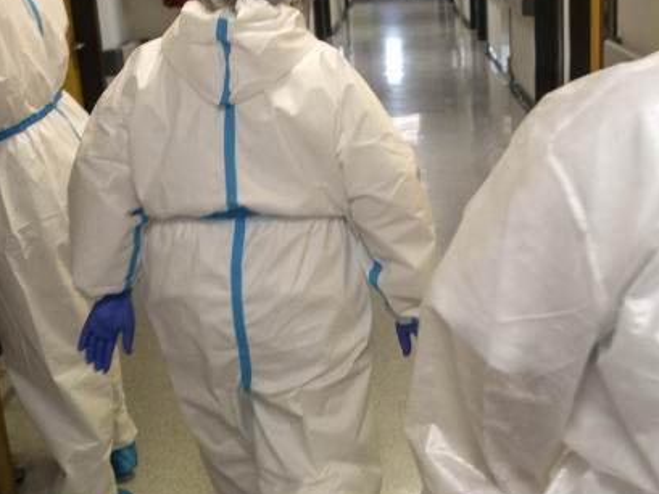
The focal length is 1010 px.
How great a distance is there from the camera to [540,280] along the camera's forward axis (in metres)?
0.95

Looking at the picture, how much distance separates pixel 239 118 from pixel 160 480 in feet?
4.20

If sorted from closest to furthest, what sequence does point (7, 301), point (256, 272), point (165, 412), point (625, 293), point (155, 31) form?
point (625, 293)
point (256, 272)
point (7, 301)
point (165, 412)
point (155, 31)

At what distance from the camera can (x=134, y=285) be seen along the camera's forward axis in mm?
2150

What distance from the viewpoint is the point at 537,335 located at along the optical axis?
0.96m

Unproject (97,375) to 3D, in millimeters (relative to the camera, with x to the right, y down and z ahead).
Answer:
(-573, 320, 2540)

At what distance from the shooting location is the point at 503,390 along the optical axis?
1003mm

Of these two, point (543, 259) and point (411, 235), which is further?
point (411, 235)

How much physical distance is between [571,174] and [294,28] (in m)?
1.06

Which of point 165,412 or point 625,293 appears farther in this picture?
point 165,412

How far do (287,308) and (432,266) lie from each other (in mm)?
296

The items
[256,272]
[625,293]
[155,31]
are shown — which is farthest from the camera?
[155,31]

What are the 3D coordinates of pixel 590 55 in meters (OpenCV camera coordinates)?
(1.60, -1.18, 6.15)

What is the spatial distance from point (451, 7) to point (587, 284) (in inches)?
647

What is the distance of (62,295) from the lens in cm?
245

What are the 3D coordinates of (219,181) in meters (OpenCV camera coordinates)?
(-0.20, -0.12, 1.87)

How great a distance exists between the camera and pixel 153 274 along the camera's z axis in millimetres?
1993

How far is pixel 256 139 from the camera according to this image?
187cm

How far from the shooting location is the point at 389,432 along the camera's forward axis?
2.93 metres

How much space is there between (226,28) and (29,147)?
82 centimetres

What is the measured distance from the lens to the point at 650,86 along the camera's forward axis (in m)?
0.90

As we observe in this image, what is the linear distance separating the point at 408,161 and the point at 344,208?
0.50ft

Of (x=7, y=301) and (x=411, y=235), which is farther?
(x=7, y=301)
